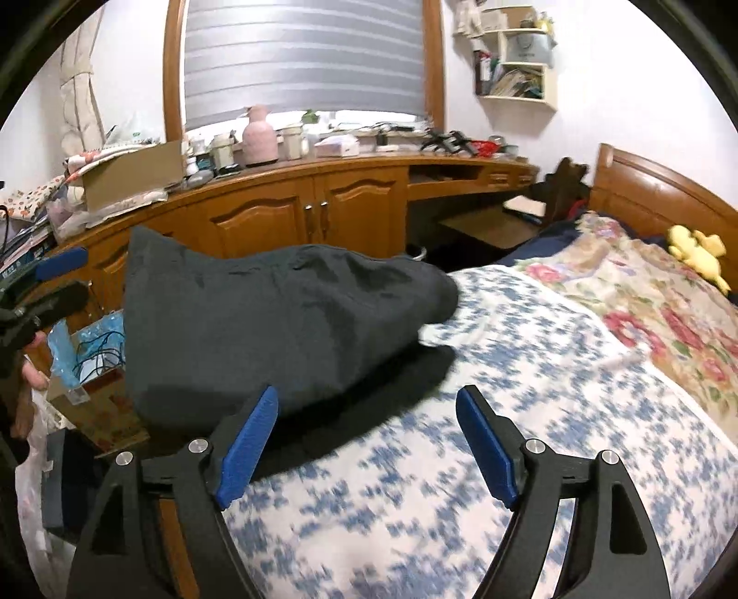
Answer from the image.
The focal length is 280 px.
Which of the blue-flowered sheet near (553, 391) and the point at (382, 83) is at the front, depth-wise?
blue-flowered sheet near (553, 391)

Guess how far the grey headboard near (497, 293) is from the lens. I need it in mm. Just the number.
not visible

What's the spatial distance between the point at (503, 226) and the point at (388, 396)? I need it in mm. Just the number.
1098

Is the gap between the camera and the point at (473, 335) smaller than 310 millimetres?
no

